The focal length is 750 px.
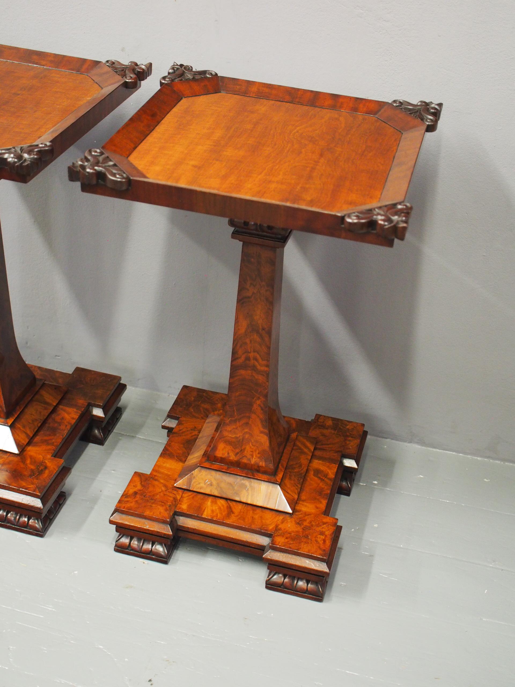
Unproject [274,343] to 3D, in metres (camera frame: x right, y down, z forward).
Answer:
(0.04, 0.00, 1.76)

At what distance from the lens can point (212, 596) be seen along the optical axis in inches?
67.3

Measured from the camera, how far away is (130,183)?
1.30 meters

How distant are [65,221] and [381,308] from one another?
91 cm

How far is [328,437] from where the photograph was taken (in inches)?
80.4

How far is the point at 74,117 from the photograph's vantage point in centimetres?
150

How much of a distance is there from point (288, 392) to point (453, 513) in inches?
22.9

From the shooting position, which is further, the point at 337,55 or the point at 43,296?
the point at 43,296

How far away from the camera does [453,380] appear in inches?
82.9

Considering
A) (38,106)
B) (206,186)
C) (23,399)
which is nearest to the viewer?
(206,186)

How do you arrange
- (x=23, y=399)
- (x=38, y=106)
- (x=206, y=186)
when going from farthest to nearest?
(x=23, y=399)
(x=38, y=106)
(x=206, y=186)

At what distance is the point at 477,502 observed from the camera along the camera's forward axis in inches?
79.9

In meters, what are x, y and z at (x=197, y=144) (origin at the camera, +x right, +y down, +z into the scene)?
(-0.12, -0.39, 1.48)

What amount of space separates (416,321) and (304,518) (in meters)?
0.63

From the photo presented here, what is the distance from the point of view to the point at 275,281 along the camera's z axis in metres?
1.64

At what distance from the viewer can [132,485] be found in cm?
182

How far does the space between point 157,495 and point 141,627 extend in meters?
0.31

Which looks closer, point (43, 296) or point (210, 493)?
point (210, 493)

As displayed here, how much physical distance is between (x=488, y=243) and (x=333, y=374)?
0.57m

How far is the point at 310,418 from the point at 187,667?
886mm

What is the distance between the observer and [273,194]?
4.31ft

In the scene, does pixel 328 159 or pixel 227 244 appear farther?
pixel 227 244

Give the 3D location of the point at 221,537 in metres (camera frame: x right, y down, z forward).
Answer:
(-0.08, 0.45, 1.75)
